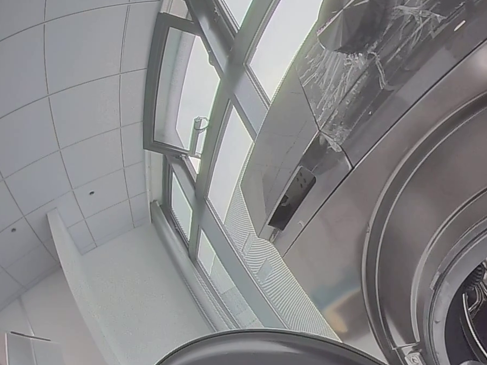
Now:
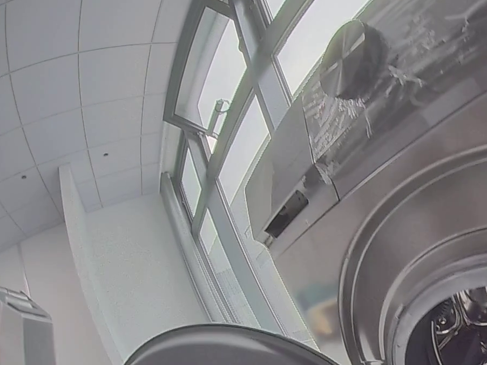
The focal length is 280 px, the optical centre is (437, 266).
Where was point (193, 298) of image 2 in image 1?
[201, 321]
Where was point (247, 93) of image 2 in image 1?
[224, 105]
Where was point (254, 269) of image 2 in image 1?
[257, 282]
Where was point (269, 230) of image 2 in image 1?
[273, 223]
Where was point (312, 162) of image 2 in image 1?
[316, 133]
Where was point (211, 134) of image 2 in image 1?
[193, 155]
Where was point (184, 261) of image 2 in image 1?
[186, 285]
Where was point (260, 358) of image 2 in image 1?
[283, 360]
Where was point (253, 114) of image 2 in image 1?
[233, 125]
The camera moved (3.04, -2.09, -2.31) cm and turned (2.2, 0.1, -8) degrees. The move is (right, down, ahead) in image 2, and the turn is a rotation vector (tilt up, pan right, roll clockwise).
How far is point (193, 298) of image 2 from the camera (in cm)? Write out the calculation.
Match in image 1: (201, 321)
Lens distortion: too large to triangulate
Depth by eye ≈ 277.3 cm
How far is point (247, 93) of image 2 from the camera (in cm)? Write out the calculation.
Match in image 1: (224, 105)
Lens distortion: too large to triangulate
Depth by eye ≈ 141.5 cm
